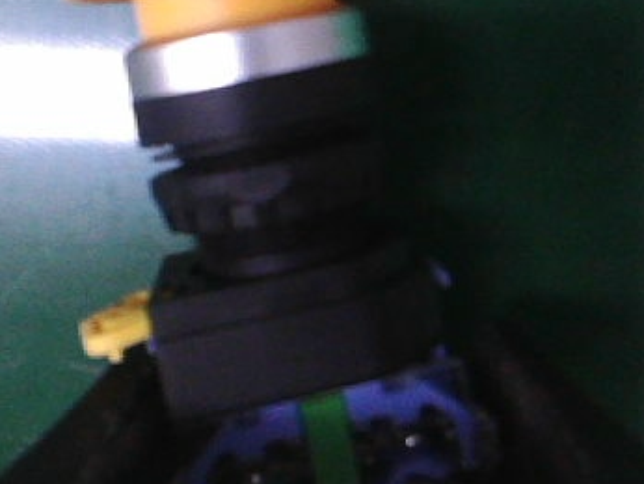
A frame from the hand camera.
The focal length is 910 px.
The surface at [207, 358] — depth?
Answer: 0.096 meters
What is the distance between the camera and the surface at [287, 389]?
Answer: 0.096 meters
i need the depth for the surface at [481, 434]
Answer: 0.101 meters
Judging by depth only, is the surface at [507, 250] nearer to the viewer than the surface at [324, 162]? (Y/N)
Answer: N
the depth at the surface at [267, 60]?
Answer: 0.091 meters
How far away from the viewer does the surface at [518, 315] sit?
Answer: 0.142 meters
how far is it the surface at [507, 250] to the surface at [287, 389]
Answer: 0.056 meters
